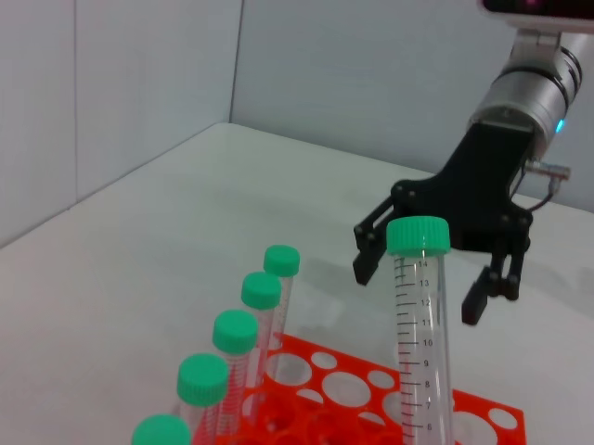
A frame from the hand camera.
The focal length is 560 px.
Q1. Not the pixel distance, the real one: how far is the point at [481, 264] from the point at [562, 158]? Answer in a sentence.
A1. Measured point to point, the point at [481, 264] and the point at [562, 158] are 0.283 meters apart.

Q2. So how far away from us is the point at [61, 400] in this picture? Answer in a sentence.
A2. In this image, the depth of the point at [61, 400] is roughly 0.357 meters.

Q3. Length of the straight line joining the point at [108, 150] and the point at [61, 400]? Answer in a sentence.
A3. Measured in 3D, the distance from the point at [108, 150] to the point at [61, 400] is 0.317 meters.

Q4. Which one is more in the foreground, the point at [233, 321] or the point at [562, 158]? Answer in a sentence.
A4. Checking the point at [233, 321] against the point at [562, 158], the one with less depth is the point at [233, 321].

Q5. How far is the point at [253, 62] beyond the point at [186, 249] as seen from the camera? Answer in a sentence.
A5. The offset in depth of the point at [253, 62] relative to the point at [186, 249] is 0.327 meters.

